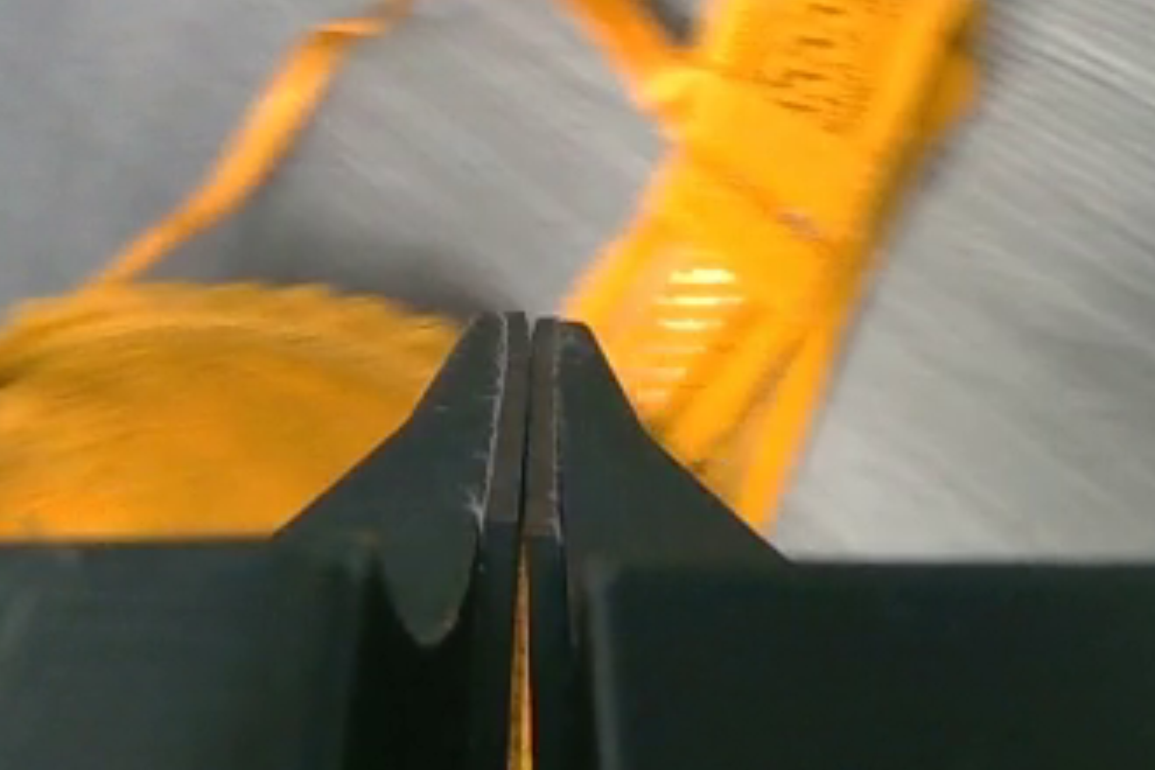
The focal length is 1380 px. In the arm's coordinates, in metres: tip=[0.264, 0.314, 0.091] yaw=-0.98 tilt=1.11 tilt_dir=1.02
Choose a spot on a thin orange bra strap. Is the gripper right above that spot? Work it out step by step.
Thin orange bra strap: at (785, 138)
Spot straight below the gripper: (836, 336)
Offset right in the image ≈ -0.004 m
Offset up in the image ≈ 0.029 m
Image right, in the arm's axes = (cos(yaw), sin(yaw)) = (cos(-0.98), sin(-0.98)) = (0.557, -0.830)
Image up, in the arm's axes = (-sin(yaw), cos(yaw)) = (0.830, 0.557)
Move = offset right · image right + offset up · image up = -0.004 · (0.557, -0.830) + 0.029 · (0.830, 0.557) = (0.022, 0.019) m
Goal = tip + move = (0.264, 0.314) + (0.022, 0.019) = (0.286, 0.333) m
Length of the move = √(0.022² + 0.019²) = 0.029 m
Lined up (within 0.02 m)? 0.029 ≥ 0.02, so no
